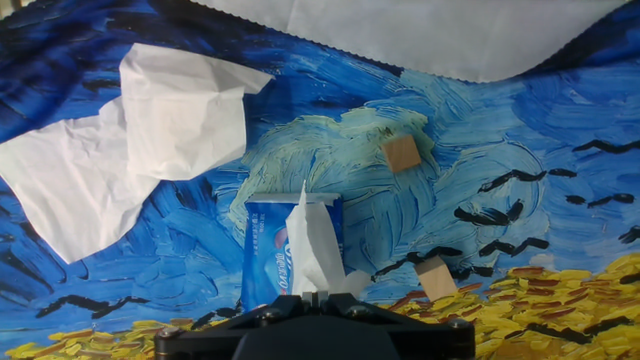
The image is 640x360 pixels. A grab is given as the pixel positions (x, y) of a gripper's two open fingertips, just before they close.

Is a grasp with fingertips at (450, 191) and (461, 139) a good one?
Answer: No

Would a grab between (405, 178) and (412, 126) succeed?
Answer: Yes

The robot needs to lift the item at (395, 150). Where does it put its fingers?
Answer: [[374, 161], [422, 142]]

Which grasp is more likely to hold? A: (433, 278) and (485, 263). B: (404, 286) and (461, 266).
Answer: B

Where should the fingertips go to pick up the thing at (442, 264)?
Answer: [[410, 286], [455, 265]]

